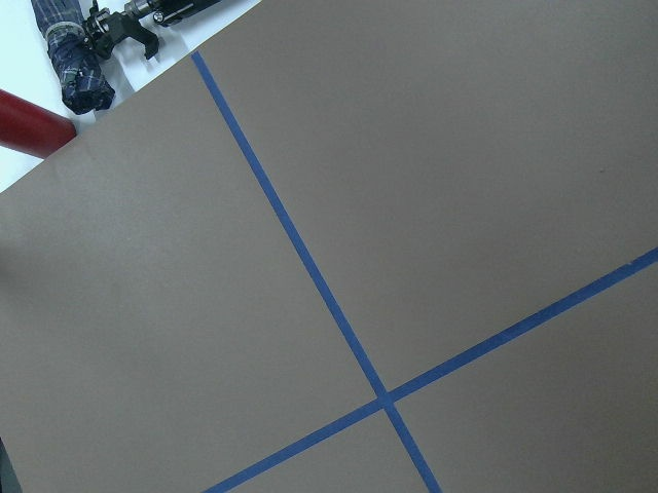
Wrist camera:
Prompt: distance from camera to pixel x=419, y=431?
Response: 0.423 m.

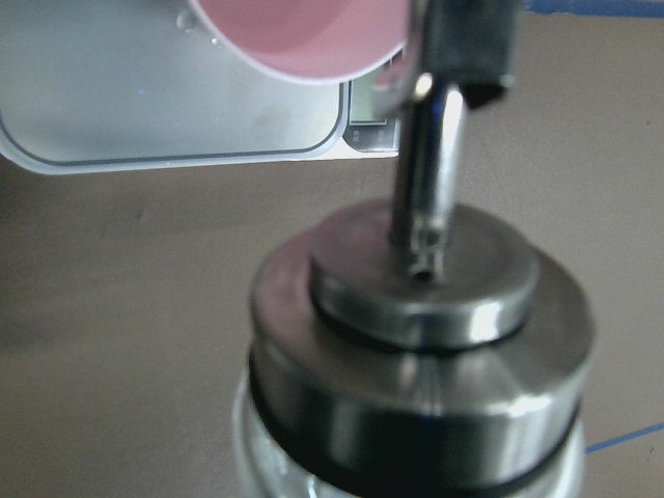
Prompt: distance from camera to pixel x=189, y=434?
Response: 0.308 m.

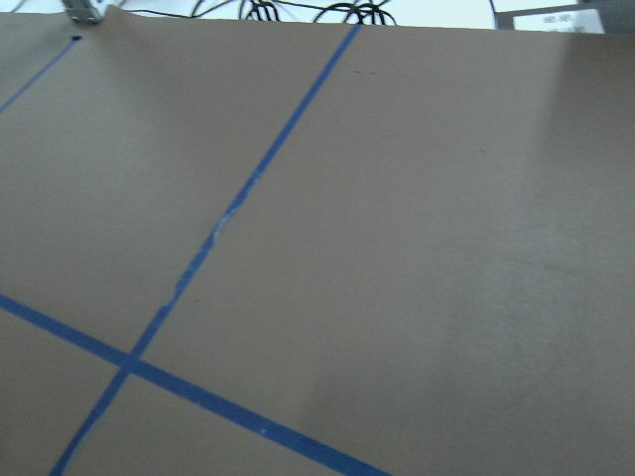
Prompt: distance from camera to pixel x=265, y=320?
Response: 0.313 m.

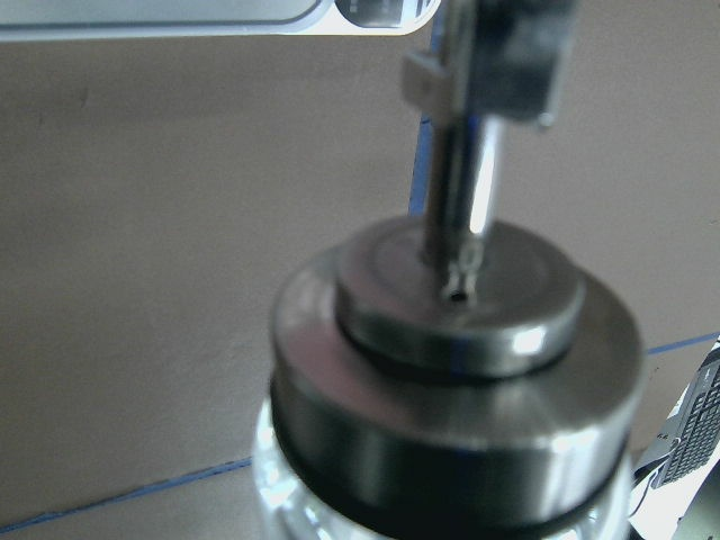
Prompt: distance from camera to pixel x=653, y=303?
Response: 0.482 m.

